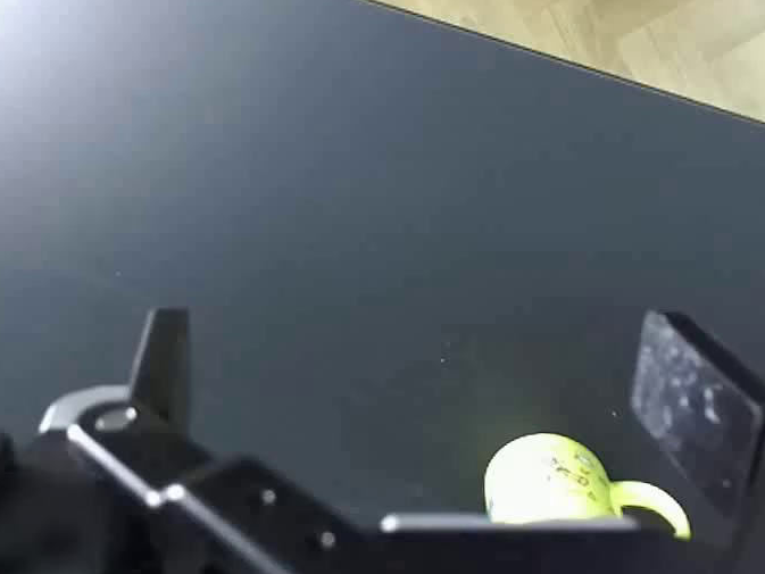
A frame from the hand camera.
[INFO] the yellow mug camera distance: 54.2 cm
